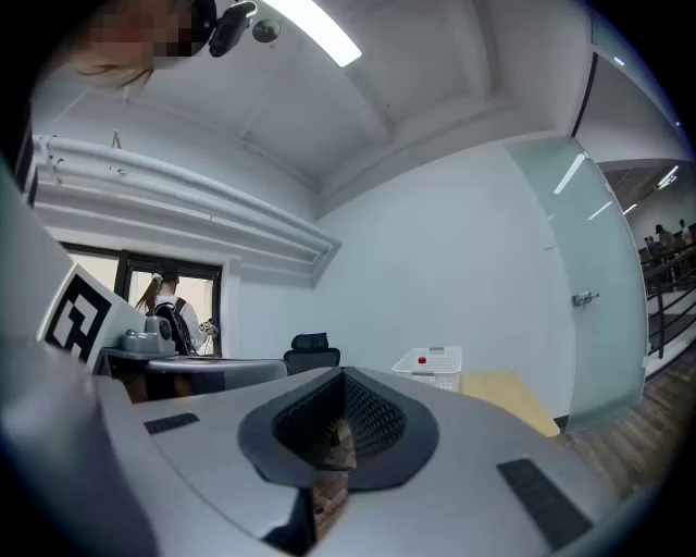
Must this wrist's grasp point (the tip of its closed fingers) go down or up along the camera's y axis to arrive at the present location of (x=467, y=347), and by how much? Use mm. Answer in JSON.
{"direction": "down", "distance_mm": 423}

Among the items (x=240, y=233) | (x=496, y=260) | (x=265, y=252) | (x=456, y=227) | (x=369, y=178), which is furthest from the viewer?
(x=369, y=178)

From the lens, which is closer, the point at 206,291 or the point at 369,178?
the point at 206,291

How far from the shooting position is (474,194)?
1087 millimetres

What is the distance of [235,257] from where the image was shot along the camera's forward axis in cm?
133.5

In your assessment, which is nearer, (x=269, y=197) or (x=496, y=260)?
(x=496, y=260)

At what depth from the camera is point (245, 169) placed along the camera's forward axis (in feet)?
4.86

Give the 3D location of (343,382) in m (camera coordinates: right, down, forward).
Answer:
(-0.001, 0.065, 0.101)

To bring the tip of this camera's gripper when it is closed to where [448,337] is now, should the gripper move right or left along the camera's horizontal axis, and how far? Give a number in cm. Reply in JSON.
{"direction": "right", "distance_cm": 81.1}

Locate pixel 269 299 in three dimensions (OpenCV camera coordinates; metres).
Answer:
(-0.754, 0.149, 1.547)

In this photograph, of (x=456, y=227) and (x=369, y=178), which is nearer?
(x=456, y=227)

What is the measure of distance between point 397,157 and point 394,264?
4.658 ft

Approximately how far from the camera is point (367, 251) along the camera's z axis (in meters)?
1.67

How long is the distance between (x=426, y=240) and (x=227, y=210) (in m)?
1.62

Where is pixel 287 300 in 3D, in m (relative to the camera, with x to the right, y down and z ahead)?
(-0.622, 0.174, 1.721)

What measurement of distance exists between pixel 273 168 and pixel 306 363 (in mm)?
2342

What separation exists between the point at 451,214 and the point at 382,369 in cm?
151.0

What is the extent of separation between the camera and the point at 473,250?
1086 millimetres

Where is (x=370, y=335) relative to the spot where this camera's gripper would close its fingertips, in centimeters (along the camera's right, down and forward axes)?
(24.6, 43.7, 143.3)

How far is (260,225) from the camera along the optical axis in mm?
1281

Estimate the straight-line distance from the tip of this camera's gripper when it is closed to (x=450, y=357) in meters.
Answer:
0.89

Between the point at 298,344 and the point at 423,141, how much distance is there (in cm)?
264.0

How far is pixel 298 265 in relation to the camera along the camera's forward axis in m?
1.93

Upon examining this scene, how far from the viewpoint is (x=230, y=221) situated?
3.784ft

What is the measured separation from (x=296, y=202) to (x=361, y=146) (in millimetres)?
1235

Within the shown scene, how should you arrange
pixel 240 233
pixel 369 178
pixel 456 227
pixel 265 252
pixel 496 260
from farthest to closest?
pixel 369 178 > pixel 265 252 > pixel 240 233 > pixel 456 227 > pixel 496 260

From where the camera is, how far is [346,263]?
1811 millimetres
